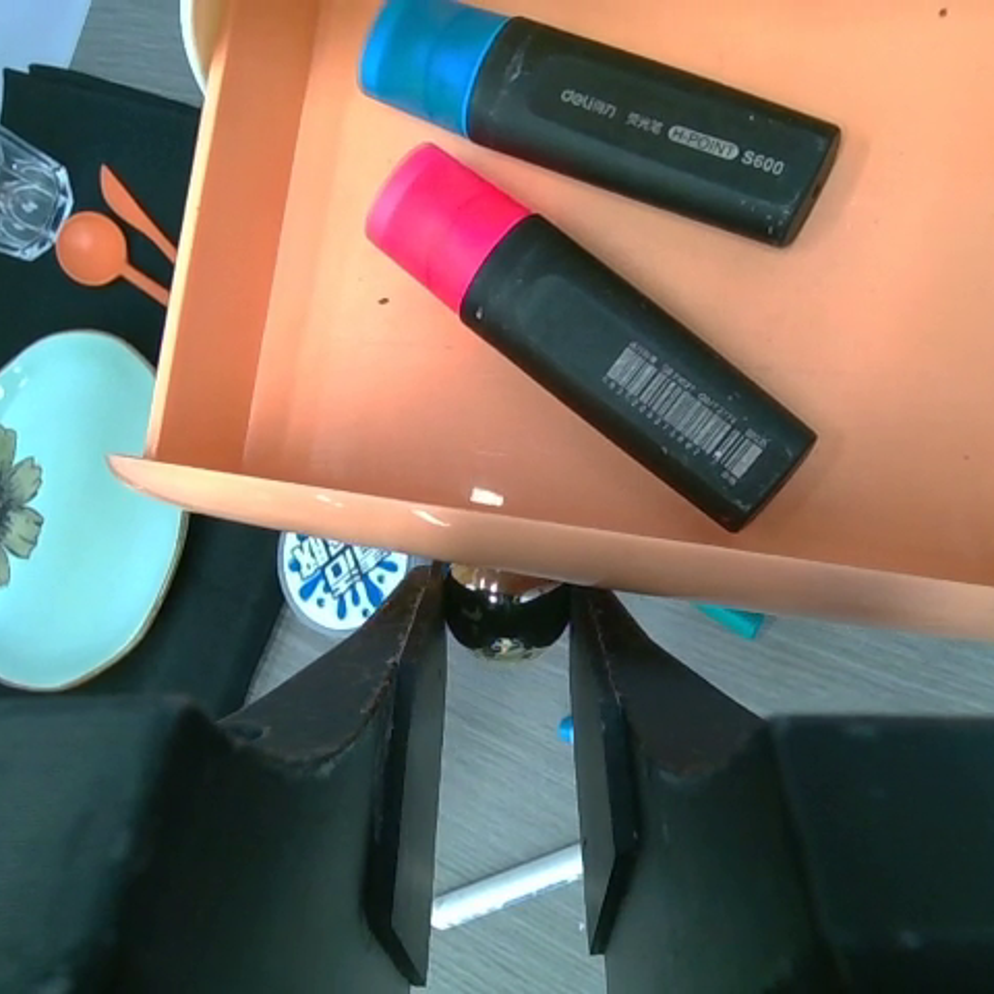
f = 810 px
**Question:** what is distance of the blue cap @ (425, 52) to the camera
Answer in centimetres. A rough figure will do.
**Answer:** 17 centimetres

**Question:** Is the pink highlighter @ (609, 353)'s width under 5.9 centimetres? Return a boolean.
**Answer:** true

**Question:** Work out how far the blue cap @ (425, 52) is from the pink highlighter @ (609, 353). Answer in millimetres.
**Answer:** 78 millimetres

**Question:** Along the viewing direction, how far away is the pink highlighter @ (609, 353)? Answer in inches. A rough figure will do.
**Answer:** 6 inches

